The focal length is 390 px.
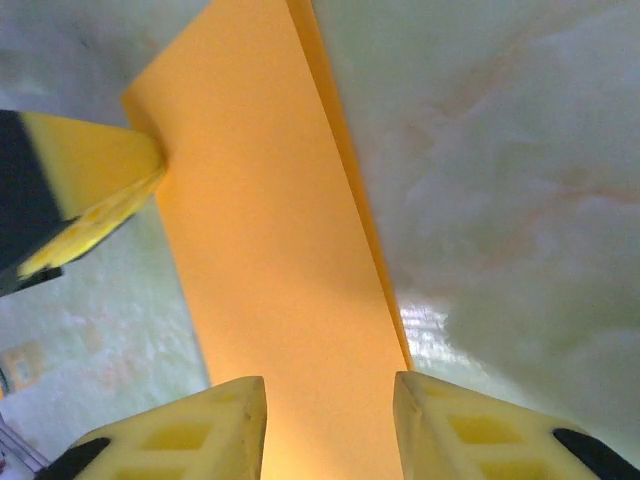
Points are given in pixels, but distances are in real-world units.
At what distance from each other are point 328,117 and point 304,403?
0.102 metres

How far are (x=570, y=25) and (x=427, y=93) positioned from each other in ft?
0.095

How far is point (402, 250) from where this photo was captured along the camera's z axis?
0.341 ft

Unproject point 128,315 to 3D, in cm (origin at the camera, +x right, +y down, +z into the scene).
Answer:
(-10.6, 4.1, 21.1)

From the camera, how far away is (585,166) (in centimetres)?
7.6

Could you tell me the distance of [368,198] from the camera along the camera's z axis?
0.106 metres

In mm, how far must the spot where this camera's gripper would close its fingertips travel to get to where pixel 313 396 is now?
52

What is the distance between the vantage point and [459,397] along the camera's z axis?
0.249 feet

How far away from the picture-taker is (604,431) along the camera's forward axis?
3.41 inches

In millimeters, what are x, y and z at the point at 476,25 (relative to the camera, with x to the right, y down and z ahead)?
(32, -45, 80)

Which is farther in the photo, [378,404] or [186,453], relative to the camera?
[378,404]

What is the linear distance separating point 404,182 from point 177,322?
0.439 feet

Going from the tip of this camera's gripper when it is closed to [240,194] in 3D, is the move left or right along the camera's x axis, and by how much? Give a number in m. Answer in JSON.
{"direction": "left", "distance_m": 0.030}

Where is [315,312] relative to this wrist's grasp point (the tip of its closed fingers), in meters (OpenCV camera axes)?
(-0.004, -0.013, 0.036)

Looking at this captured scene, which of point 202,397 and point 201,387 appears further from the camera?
point 201,387

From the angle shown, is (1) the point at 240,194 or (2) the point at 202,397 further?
(1) the point at 240,194

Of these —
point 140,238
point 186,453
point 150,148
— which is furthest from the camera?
point 140,238

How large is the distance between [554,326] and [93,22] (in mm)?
196

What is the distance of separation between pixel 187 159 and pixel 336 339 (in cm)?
8.6

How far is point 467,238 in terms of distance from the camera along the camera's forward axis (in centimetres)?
9.3

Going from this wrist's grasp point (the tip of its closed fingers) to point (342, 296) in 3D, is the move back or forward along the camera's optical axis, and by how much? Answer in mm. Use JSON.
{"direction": "forward", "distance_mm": 27}

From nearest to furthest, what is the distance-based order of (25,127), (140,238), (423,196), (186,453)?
1. (186,453)
2. (423,196)
3. (25,127)
4. (140,238)

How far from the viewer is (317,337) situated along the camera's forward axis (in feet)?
0.431

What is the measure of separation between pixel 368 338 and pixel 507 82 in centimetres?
7.7

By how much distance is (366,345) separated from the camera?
0.120 metres

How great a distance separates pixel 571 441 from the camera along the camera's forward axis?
0.060m

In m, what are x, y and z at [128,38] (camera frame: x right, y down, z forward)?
(-0.074, -0.077, 0.148)
